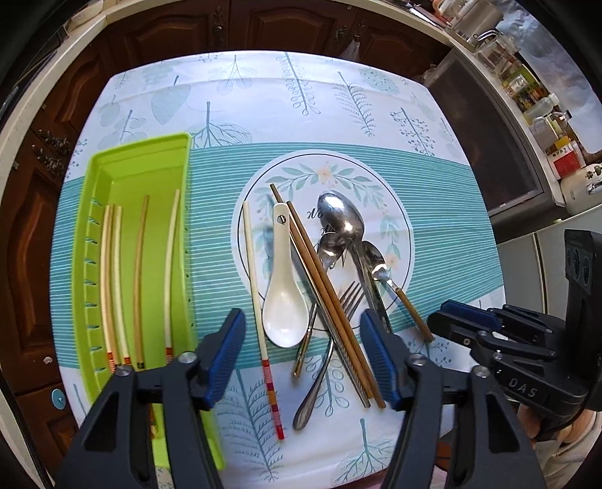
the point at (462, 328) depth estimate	13.1cm
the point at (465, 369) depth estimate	23.7cm
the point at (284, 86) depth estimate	26.9cm
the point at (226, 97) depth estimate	24.4cm
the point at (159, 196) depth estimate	19.8cm
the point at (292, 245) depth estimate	22.1cm
